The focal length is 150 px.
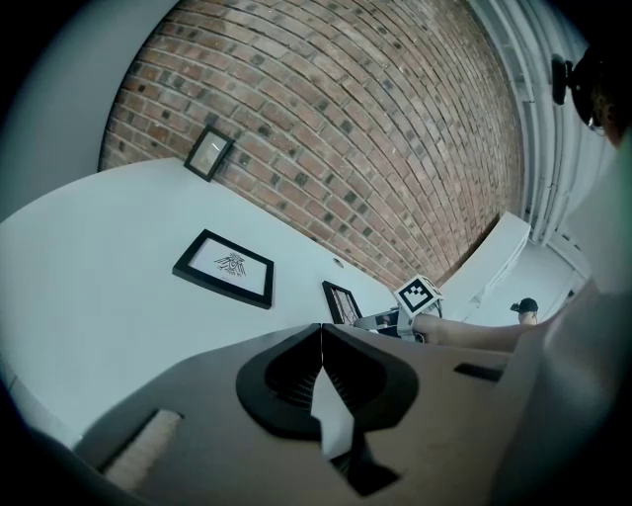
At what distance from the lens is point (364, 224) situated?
0.648m

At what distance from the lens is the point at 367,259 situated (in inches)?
30.41

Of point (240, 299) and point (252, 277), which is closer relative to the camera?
point (240, 299)

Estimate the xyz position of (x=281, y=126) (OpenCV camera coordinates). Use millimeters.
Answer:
(-114, -396, 382)

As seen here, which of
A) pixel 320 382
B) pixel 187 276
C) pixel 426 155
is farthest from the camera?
pixel 426 155

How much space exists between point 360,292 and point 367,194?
0.393 m

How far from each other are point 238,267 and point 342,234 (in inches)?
19.32

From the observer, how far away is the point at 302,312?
11.02 inches

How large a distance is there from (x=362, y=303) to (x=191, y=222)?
533 millimetres

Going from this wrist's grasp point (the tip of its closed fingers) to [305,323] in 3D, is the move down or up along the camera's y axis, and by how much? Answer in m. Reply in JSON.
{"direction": "down", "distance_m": 0.081}

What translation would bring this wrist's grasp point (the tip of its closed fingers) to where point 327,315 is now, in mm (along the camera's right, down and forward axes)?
(13, 91, 212)

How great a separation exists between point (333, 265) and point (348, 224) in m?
0.193

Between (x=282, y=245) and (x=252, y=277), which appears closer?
(x=252, y=277)

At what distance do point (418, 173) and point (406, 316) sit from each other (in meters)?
0.615

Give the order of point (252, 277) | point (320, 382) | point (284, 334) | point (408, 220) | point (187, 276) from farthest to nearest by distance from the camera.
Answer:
1. point (408, 220)
2. point (252, 277)
3. point (320, 382)
4. point (187, 276)
5. point (284, 334)

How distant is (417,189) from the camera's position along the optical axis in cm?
58.6

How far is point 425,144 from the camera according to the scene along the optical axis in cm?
46.9

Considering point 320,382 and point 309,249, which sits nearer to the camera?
point 320,382

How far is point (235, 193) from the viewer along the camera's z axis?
0.467 metres

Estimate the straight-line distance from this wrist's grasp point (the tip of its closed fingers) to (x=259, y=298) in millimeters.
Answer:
152

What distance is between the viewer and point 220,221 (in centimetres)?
31.0

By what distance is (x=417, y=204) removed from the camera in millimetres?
630

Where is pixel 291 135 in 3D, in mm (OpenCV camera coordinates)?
(-84, -372, 405)

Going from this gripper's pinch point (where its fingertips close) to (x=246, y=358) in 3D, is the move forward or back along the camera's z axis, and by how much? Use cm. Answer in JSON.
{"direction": "back", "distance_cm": 5.1}

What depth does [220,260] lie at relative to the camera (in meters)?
0.224

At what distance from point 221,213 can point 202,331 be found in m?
0.290

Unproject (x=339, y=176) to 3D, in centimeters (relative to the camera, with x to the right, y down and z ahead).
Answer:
(7.7, -27.5, 50.8)
